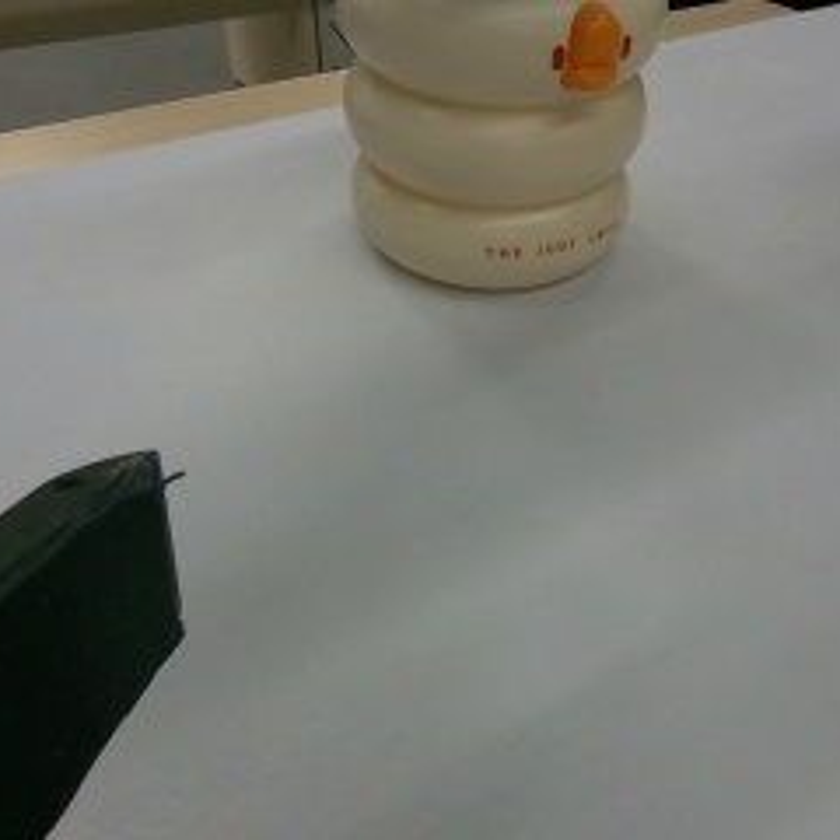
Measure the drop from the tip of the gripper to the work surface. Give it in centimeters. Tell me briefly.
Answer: I'd estimate 7.5 centimeters.
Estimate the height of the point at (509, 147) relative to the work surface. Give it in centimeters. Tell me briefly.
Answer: Its height is 5.7 centimeters.
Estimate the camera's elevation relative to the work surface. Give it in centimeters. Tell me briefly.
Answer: It's 16.0 centimeters up.
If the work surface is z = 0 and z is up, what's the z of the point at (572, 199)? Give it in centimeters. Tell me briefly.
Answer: Its height is 3.6 centimeters.
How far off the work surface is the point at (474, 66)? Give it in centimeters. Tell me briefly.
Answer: Its height is 8.0 centimeters.
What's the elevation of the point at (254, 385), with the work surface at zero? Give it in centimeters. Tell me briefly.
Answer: It's 0.0 centimeters up.
